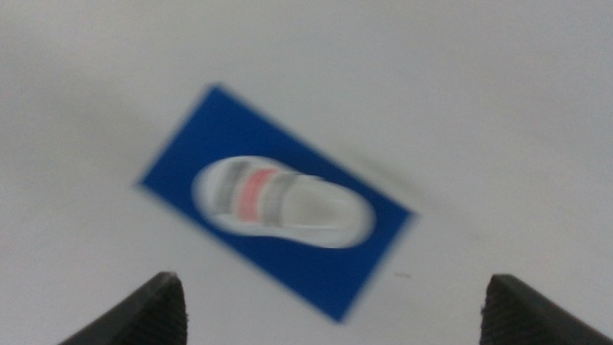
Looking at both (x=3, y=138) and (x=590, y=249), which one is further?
(x=3, y=138)

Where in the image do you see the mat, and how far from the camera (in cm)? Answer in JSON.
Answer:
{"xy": [201, 133], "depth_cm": 39.9}

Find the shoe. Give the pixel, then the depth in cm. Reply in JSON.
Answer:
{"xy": [282, 202], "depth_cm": 35.8}

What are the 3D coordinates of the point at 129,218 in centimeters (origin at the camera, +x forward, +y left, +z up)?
(39.2, 14.0, -3.6)

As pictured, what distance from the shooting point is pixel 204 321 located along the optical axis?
0.380m

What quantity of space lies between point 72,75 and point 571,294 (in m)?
0.429

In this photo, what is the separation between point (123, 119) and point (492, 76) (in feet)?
0.984

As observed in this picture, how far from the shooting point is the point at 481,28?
0.403 meters

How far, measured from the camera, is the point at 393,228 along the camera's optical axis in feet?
1.255

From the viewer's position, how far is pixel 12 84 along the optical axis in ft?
1.357

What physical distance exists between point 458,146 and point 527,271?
0.351 feet

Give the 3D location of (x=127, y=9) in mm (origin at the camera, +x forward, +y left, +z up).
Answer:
(416, 149, 137)

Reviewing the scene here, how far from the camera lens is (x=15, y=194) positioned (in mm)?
402

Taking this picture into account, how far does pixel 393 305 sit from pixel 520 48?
0.229 metres

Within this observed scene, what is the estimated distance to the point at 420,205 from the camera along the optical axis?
0.384 meters

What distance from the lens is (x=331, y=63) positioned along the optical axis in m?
0.404

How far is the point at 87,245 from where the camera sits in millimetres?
392

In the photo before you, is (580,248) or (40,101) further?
(40,101)
